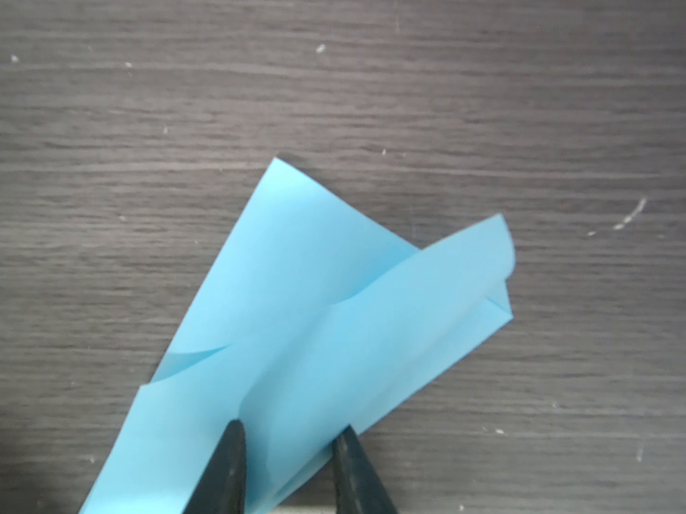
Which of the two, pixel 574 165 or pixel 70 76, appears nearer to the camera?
pixel 70 76

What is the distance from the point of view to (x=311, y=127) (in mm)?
92

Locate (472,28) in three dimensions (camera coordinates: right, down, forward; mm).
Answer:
(36, -62, 97)

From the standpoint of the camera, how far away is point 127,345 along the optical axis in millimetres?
87

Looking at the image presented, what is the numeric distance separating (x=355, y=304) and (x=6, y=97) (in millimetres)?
116

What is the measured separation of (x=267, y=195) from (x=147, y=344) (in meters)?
0.06

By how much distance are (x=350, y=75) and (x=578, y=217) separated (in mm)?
78

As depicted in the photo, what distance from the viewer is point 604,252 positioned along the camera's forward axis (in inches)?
4.15

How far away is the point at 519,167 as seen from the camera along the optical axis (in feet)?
0.33

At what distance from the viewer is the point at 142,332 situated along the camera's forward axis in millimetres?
88

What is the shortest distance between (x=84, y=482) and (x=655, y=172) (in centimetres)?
19.3

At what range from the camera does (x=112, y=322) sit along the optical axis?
86 mm

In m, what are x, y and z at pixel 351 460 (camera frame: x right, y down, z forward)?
(0.001, 0.045, 0.075)

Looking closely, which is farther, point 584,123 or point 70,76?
point 584,123

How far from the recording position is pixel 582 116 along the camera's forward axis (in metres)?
0.10

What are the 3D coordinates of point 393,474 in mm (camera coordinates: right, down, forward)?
(15, 63, 100)

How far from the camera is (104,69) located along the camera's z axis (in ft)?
0.27

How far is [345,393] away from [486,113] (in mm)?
85

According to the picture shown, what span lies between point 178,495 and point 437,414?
0.264ft

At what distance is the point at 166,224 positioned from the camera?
87 millimetres
